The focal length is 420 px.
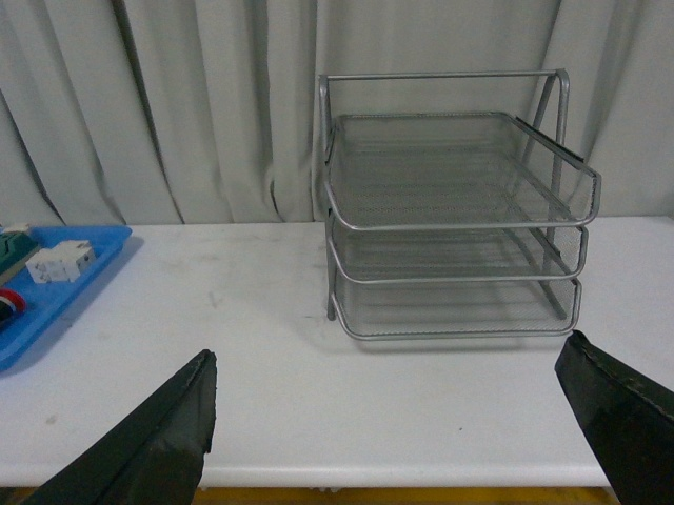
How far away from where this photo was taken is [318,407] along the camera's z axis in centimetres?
41.1

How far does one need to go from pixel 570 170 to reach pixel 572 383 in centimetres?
40.6

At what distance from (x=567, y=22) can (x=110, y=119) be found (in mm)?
673

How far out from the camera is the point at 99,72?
597 millimetres

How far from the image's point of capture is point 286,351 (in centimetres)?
47.8

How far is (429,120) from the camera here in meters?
0.667

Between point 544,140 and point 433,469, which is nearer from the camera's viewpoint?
point 433,469

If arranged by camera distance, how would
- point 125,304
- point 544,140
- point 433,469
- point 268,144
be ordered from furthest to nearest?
point 268,144, point 125,304, point 544,140, point 433,469

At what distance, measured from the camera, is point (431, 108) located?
657 millimetres

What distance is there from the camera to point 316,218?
732 mm

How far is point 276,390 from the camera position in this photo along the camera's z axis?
43.1 centimetres

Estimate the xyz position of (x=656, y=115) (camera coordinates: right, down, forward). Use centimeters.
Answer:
(47.8, -21.4, 62.2)

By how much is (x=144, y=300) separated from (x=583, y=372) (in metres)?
0.576

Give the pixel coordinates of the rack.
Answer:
(453, 210)

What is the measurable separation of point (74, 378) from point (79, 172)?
0.382 meters

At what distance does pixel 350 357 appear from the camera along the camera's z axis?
466 millimetres

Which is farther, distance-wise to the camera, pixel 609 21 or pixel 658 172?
pixel 658 172

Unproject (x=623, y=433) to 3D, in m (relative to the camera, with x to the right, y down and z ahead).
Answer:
(0.055, 0.034, 0.080)
